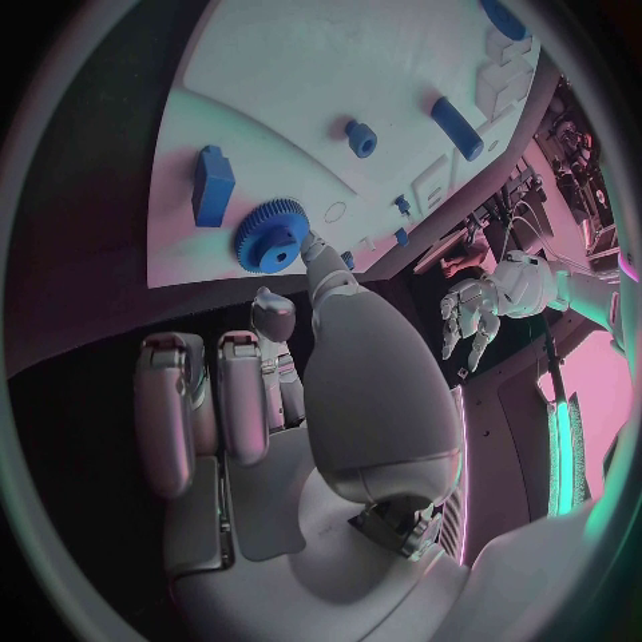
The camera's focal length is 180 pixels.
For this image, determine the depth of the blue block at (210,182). 0.052 m
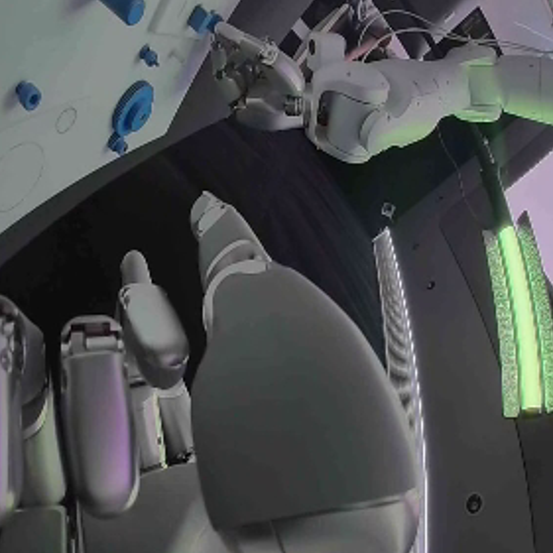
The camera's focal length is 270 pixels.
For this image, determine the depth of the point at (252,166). 1.504 m
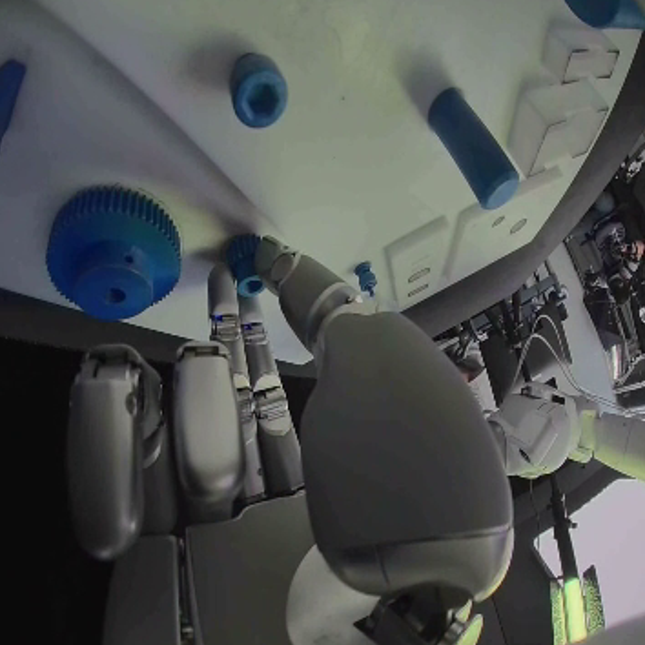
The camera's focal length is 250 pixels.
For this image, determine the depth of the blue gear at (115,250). 0.071 m
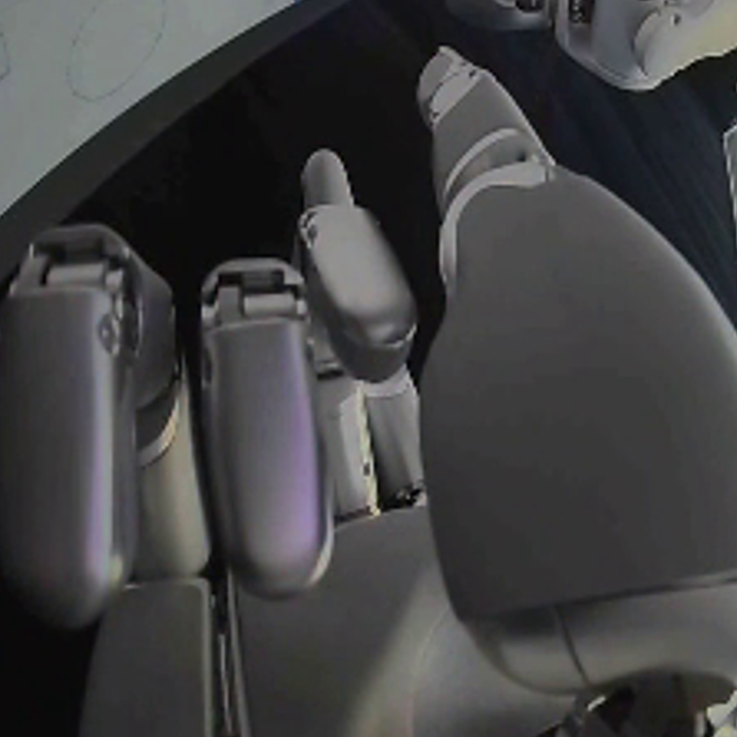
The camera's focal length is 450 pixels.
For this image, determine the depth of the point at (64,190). 0.243 m
